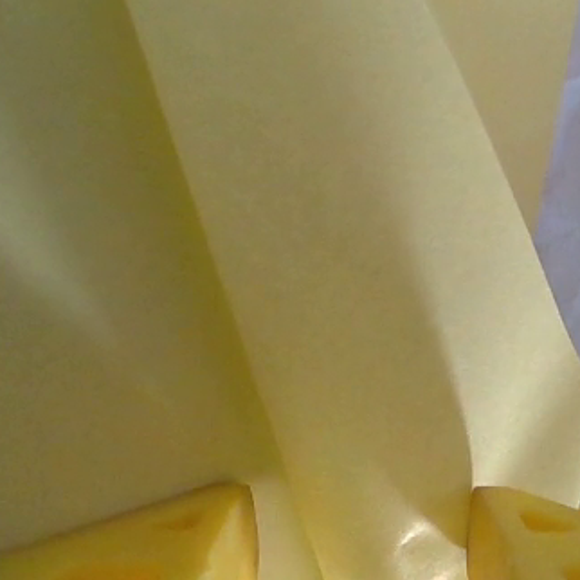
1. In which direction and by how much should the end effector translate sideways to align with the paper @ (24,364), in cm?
left by 3.3 cm
